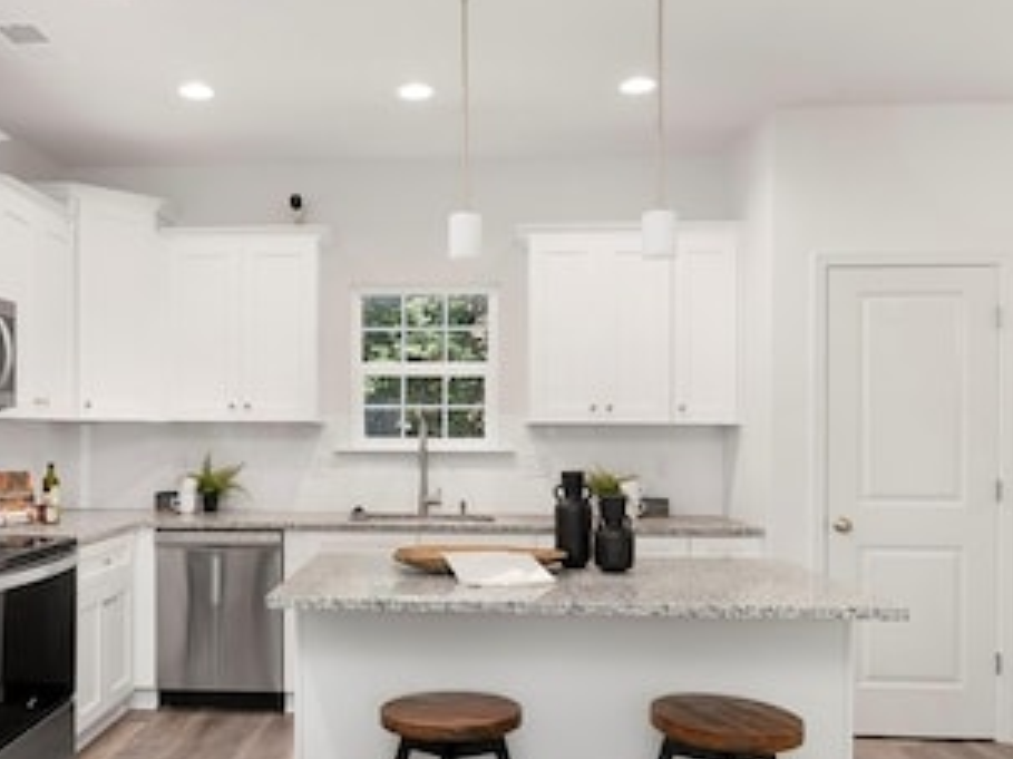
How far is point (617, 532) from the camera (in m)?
2.869
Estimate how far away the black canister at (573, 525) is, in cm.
298.4
